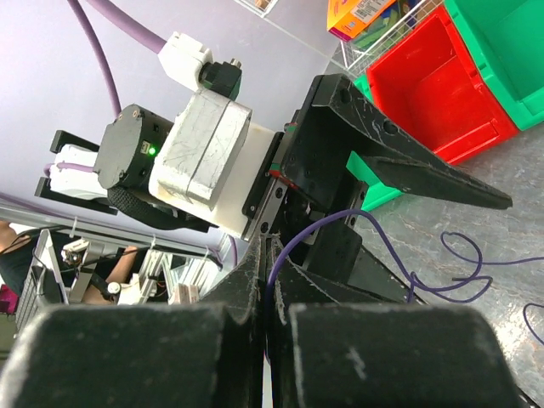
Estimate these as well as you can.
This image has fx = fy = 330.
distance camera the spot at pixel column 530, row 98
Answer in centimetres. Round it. 32
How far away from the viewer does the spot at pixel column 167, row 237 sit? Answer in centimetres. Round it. 82
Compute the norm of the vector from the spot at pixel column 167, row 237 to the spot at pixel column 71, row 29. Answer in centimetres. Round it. 47
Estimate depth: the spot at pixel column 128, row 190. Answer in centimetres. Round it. 20
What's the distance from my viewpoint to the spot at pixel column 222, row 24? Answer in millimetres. 665
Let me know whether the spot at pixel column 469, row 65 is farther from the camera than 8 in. yes
